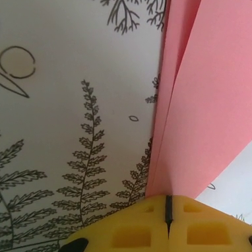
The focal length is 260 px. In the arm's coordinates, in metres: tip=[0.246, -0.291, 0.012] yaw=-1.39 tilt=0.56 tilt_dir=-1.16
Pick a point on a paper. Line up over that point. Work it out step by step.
Paper: at (240, 87)
Spot straight below the gripper: (166, 205)
Error right in the picture: about 0.033 m
Error up in the picture: about 0.041 m
Picture right, in the arm's axes = (cos(yaw), sin(yaw)) = (cos(-1.39), sin(-1.39)) = (0.180, -0.984)
Picture up, in the arm's axes = (-sin(yaw), cos(yaw)) = (0.984, 0.180)
Move = error right * picture right + error up * picture up = 0.033 * (0.180, -0.984) + 0.041 * (0.984, 0.180) = (0.046, -0.025) m
Target = tip + move = (0.246, -0.291) + (0.046, -0.025) = (0.292, -0.316) m
Distance to move = sqrt(0.046^2 + (-0.025)^2) = 0.052 m
Lined up to begin with (within 0.02 m)? 0.052 >= 0.02, so no
